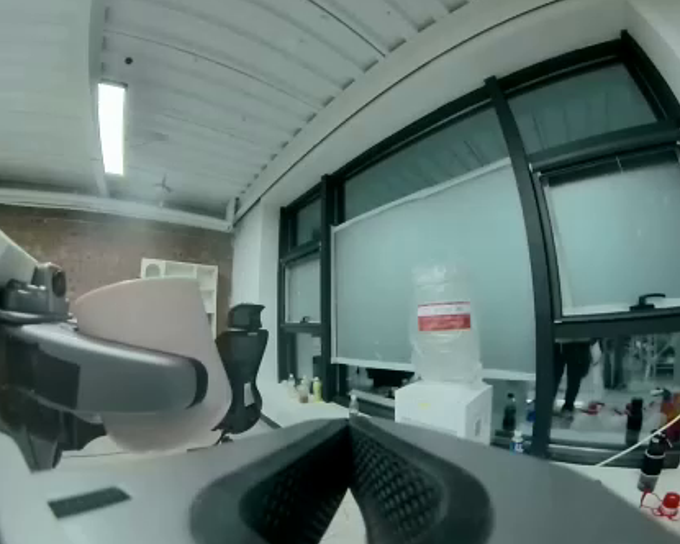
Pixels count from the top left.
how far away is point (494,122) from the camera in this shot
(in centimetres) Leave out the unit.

131.0

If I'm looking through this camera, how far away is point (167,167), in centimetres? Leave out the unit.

242.1

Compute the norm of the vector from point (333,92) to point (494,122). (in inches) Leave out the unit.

46.9

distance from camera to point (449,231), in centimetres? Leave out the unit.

143.5

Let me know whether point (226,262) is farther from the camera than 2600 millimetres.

yes

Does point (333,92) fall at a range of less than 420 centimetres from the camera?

yes

